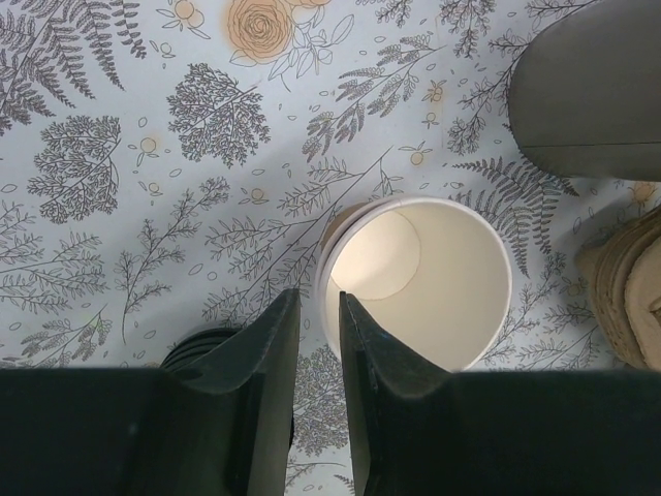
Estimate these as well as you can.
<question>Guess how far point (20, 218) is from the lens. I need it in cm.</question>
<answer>24.8 centimeters.</answer>
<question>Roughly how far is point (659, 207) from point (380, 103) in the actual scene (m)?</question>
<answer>0.185 meters.</answer>
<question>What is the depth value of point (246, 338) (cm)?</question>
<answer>9.7 centimeters.</answer>
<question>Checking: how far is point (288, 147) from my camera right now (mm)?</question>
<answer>257 millimeters.</answer>
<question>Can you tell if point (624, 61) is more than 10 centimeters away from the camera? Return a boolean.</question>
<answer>True</answer>
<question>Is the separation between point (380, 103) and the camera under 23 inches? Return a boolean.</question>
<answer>True</answer>
